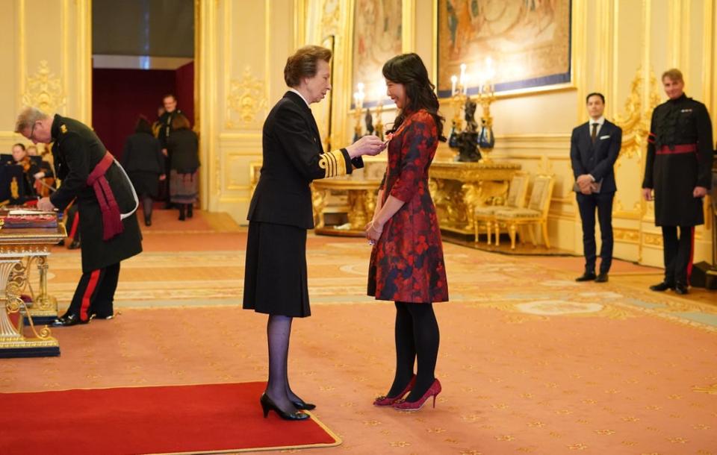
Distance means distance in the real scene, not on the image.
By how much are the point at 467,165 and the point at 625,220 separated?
194 cm

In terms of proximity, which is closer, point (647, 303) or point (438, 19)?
point (647, 303)

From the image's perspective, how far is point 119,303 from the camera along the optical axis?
6.86 metres

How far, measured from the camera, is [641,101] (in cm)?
935

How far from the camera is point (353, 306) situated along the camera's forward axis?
680 centimetres

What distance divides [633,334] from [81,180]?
3.29 metres

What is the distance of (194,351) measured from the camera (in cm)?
530

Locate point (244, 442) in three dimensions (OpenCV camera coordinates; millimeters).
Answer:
(-404, 764, 3566)

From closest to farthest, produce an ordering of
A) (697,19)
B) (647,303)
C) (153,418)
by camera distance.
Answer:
1. (153,418)
2. (647,303)
3. (697,19)

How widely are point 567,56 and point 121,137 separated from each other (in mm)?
11281

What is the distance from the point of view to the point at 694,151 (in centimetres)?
739

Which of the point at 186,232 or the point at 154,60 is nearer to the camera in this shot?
the point at 186,232

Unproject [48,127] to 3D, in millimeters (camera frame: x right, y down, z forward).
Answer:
(-1738, -560, 5648)

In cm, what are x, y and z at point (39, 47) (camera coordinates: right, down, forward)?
(-464, -263, 1465)

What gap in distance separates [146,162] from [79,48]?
322 centimetres

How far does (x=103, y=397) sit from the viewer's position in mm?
4227

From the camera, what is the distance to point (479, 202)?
11.4 meters

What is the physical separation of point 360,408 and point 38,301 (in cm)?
294

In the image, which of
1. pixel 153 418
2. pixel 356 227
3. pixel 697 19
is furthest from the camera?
pixel 356 227

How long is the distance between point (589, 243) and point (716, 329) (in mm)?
2183

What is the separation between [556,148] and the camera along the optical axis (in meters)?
10.6

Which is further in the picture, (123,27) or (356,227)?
(123,27)

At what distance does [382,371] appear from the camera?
4.83m
